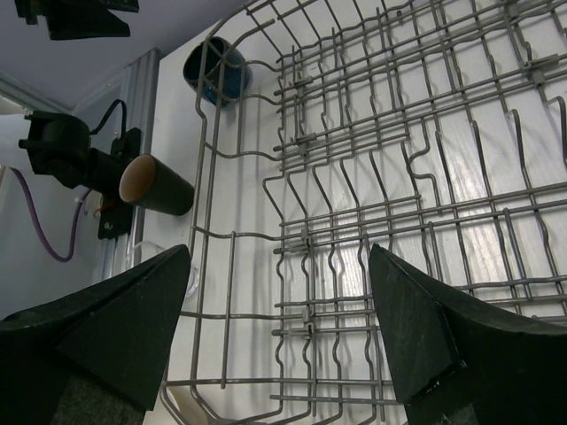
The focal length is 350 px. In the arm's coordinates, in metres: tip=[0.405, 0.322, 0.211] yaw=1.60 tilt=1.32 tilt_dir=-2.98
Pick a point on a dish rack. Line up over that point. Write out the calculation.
Dish rack: at (400, 126)
Spot straight below the gripper: (392, 309)
Error right in the picture ~ 0.031 m
Error up in the picture ~ 0.182 m
Picture right, in the arm's axes = (cos(yaw), sin(yaw)) = (cos(1.60), sin(1.60)) = (-0.029, 1.000)
Picture up, in the arm's axes = (-sin(yaw), cos(yaw)) = (-1.000, -0.029)
Move = error right * picture right + error up * picture up = 0.031 * (-0.029, 1.000) + 0.182 * (-1.000, -0.029) = (-0.183, 0.026) m
Goal = tip + move = (0.405, 0.322) + (-0.183, 0.026) = (0.222, 0.348) m
Distance to move = sqrt((-0.183)**2 + 0.026**2) = 0.185 m
Lined up before the move (within 0.02 m)? 0.185 >= 0.02, so no
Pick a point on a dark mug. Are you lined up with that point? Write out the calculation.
Dark mug: at (236, 70)
Spot straight below the gripper: (392, 309)
Error right in the picture ~ -0.165 m
Error up in the picture ~ 0.325 m
Picture right, in the arm's axes = (cos(yaw), sin(yaw)) = (cos(1.60), sin(1.60)) = (-0.029, 1.000)
Picture up, in the arm's axes = (-sin(yaw), cos(yaw)) = (-1.000, -0.029)
Move = error right * picture right + error up * picture up = -0.165 * (-0.029, 1.000) + 0.325 * (-1.000, -0.029) = (-0.320, -0.174) m
Goal = tip + move = (0.405, 0.322) + (-0.320, -0.174) = (0.085, 0.148) m
Distance to move = sqrt((-0.320)**2 + (-0.174)**2) = 0.364 m
Lined up (within 0.02 m)? 0.364 >= 0.02, so no
